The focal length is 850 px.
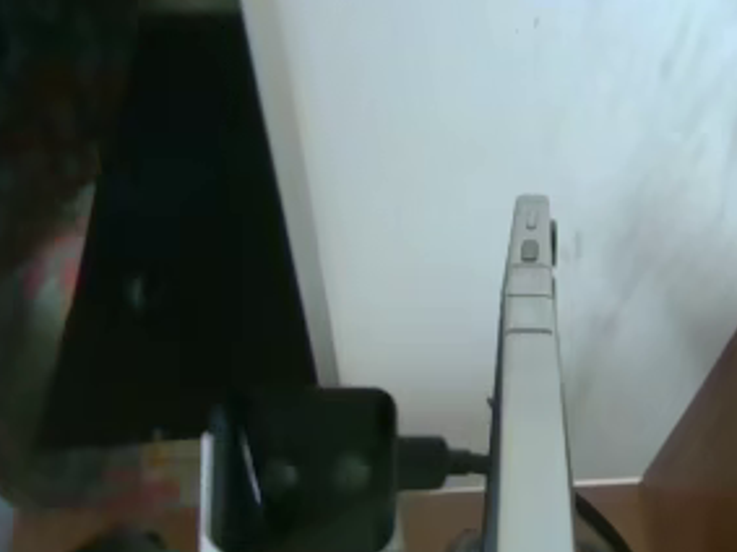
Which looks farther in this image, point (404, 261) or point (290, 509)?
point (404, 261)

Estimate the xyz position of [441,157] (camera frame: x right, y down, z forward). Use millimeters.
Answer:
(49, -77, 553)

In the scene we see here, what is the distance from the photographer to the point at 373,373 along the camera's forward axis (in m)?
0.812

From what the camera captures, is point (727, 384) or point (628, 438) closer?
point (727, 384)

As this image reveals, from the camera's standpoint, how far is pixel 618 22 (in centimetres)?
44.8

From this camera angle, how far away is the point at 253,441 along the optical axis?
0.219 metres

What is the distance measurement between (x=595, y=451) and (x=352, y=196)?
0.523m

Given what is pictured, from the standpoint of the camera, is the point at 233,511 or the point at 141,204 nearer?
the point at 233,511

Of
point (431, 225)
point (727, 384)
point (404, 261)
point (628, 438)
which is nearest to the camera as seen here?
point (431, 225)

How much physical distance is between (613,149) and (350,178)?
0.176 meters

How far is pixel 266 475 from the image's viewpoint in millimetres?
215

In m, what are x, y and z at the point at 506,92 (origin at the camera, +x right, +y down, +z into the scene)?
(0.083, -0.110, 0.499)

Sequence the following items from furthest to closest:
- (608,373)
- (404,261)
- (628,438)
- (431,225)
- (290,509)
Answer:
(628,438) → (608,373) → (404,261) → (431,225) → (290,509)

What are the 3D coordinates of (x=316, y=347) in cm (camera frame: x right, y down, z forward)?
(-4.2, 6.4, 78.7)

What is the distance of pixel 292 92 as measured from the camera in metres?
0.516

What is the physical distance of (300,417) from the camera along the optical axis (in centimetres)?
22.0

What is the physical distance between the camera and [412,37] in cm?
47.2

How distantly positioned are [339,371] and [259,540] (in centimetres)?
59.3

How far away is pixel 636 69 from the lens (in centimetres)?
47.6

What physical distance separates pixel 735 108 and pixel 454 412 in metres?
0.482

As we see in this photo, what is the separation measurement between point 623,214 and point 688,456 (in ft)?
1.258

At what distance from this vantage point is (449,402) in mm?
864

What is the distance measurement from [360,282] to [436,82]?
0.737 ft
